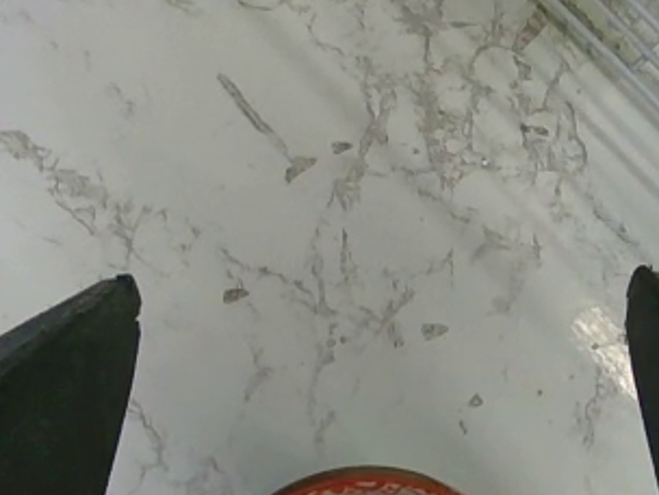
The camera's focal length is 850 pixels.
(1) Distance of pixel column 233, row 131 from the lens (millimetres)?
Solution: 381 mm
(2) If I'm looking through this camera, how far away is pixel column 438, row 285 (millimetres)?
Solution: 366 mm
(3) Find the depth of pixel column 196, row 192. (in millimetres)
Solution: 376 mm
(4) How far does the camera sit from pixel column 480, row 105 (millimetres)?
Solution: 382 mm
